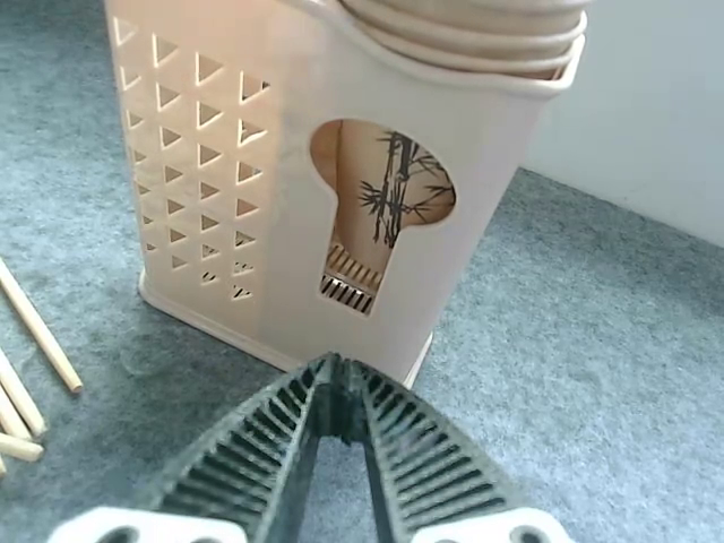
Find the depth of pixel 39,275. 0.240 m.
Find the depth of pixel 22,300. 0.224 m.
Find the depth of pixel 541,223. 0.381 m.
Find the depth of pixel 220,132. 0.169 m.
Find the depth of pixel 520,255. 0.347 m.
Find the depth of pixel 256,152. 0.168 m.
